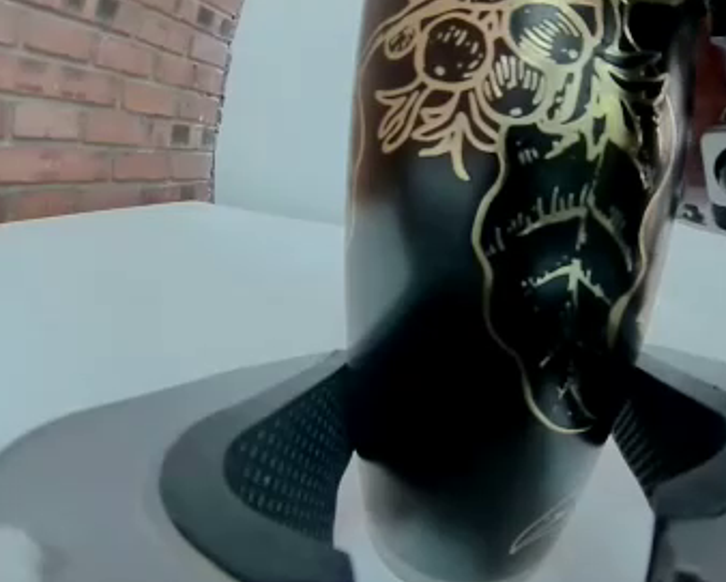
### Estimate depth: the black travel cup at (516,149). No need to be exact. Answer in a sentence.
The range from the camera to the black travel cup at (516,149) is 0.05 m.

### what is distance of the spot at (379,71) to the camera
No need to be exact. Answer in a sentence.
From the look of it, the spot at (379,71) is 0.06 m from the camera.

